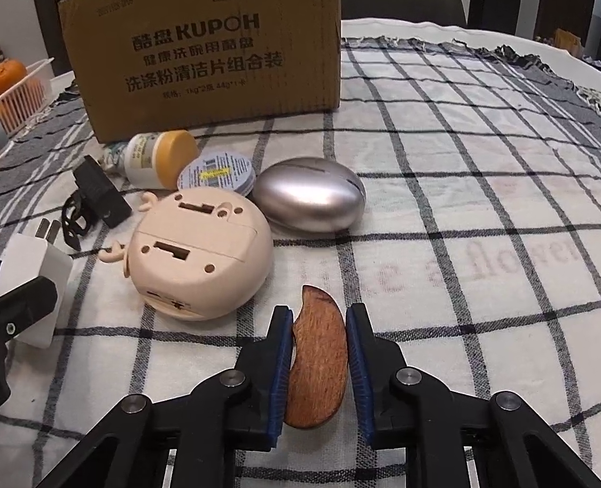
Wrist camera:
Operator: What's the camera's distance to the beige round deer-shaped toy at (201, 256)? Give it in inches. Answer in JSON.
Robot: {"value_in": 5.3}
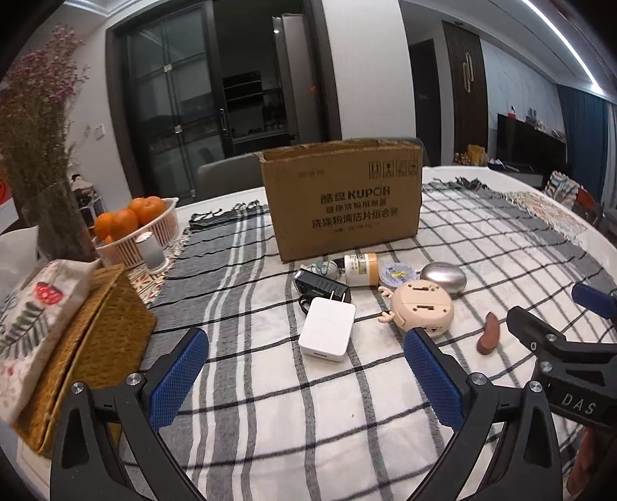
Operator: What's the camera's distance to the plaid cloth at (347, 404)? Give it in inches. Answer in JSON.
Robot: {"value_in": 6.7}
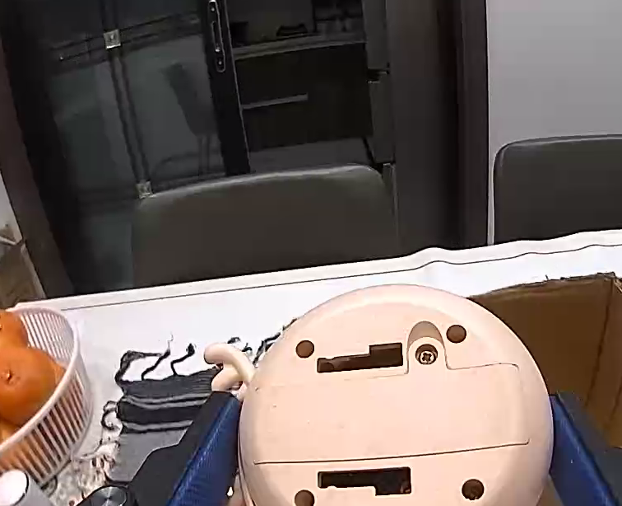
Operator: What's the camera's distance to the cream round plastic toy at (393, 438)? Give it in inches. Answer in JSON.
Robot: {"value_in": 3.7}
